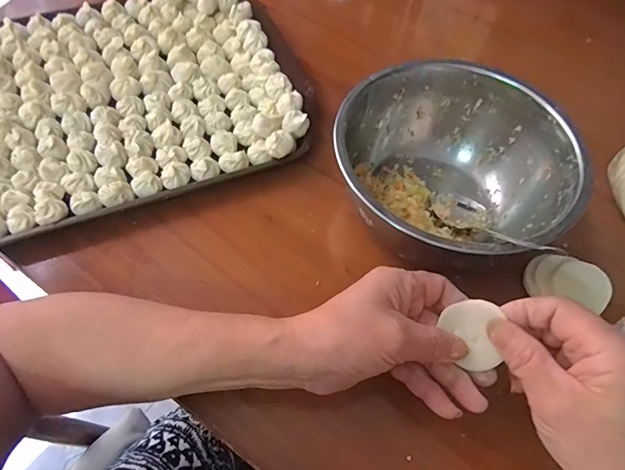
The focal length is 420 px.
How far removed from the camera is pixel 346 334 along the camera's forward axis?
24.5 cm

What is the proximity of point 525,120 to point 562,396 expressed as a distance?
0.818 feet

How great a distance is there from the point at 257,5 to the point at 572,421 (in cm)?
47.8

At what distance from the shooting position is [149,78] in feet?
1.439

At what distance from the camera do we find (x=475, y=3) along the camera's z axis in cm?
88.2

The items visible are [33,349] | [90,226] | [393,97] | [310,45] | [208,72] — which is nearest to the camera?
[33,349]

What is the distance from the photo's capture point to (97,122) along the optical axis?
0.401 metres

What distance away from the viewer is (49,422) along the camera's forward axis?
0.501 metres

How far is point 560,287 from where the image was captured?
1.106 ft

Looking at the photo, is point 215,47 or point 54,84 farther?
point 215,47

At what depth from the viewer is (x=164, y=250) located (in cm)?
35.1

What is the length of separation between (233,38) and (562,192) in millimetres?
364

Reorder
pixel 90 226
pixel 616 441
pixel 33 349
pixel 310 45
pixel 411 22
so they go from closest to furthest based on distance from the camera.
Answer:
pixel 616 441 < pixel 33 349 < pixel 90 226 < pixel 310 45 < pixel 411 22

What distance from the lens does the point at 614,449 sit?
0.697 feet

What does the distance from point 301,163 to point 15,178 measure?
258 mm

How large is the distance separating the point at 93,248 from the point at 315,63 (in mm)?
436

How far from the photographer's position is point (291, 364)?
0.247 meters

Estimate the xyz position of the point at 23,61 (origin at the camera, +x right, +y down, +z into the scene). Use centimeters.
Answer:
(-30.2, -17.8, 43.6)

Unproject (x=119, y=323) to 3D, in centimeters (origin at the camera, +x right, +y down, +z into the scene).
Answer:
(-12.8, 5.9, 26.4)

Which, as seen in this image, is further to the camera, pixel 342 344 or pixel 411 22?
pixel 411 22

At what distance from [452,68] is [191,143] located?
242 millimetres

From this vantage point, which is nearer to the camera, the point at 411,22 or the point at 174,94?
the point at 174,94

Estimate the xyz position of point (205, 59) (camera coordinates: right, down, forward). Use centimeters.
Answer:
(-11.6, -18.4, 46.0)
